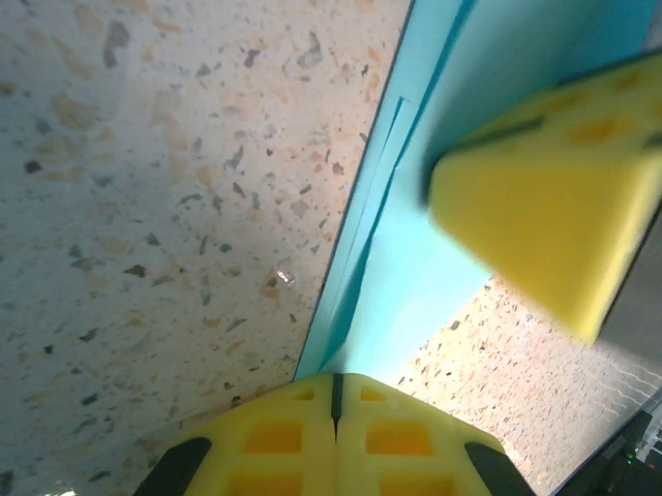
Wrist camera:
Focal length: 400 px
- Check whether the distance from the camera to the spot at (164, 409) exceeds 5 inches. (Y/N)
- N
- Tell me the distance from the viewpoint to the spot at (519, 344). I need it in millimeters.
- approximately 155 millimeters
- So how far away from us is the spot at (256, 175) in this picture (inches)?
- approximately 2.5 inches
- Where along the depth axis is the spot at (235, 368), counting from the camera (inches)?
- approximately 2.9 inches
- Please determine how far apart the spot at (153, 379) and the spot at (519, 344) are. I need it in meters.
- approximately 0.136 meters
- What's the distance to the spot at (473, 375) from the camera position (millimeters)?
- approximately 139 millimeters
